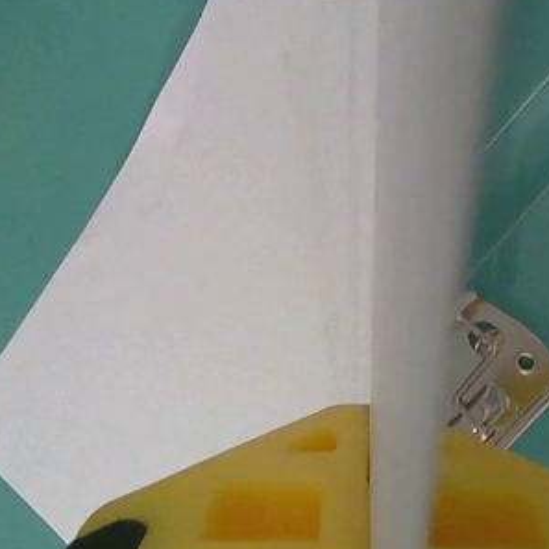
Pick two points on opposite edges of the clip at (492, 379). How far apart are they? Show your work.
True size: about 2.8 cm
Edge pixels: (449, 351), (542, 411)
Size in pixels = sqrt((542 - 449)^2 + (411 - 351)^2) = 111 px
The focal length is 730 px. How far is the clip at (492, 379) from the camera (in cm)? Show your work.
Distance = focal length * true size / size in pixels = 730 * 2.8 / 111 = 18.4 cm
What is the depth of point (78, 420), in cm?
21.6
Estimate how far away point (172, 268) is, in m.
0.215
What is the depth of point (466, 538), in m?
0.073
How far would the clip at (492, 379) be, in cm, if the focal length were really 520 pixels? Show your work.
Distance = focal length * true size / size in pixels = 520 * 2.8 / 111 = 13.1 cm
